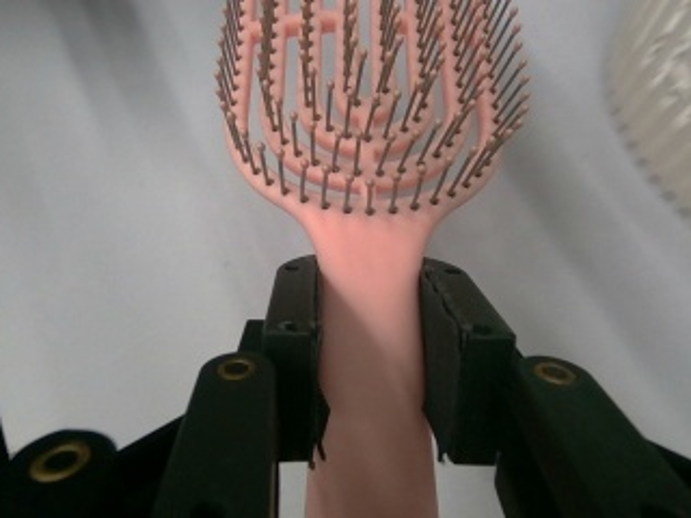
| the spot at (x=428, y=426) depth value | 7.8 cm |
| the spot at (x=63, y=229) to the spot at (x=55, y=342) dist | 5.1 cm |
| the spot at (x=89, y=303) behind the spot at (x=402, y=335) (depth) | 11.6 cm |
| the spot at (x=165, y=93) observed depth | 22.1 cm |
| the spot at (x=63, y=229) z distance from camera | 20.6 cm |
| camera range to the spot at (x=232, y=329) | 18.5 cm |
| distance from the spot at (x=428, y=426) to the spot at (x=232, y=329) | 12.1 cm |
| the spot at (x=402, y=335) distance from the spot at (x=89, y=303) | 16.6 cm |
